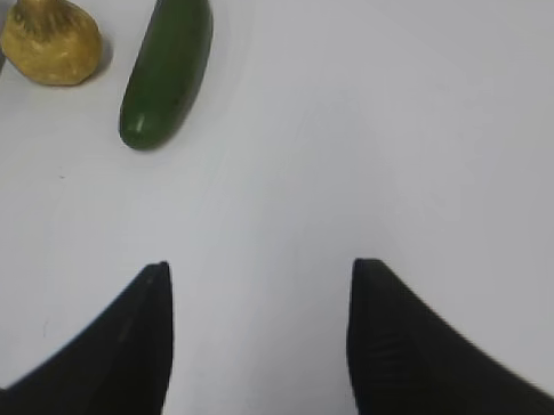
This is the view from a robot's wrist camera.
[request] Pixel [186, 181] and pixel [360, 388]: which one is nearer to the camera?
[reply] Pixel [360, 388] is closer to the camera.
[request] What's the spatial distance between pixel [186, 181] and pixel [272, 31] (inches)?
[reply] roughly 6.9 in
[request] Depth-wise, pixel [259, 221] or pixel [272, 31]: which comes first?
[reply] Going with pixel [259, 221].
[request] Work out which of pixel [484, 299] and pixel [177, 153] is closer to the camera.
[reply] Pixel [484, 299] is closer.
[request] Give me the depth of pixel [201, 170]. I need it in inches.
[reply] 16.3 in.
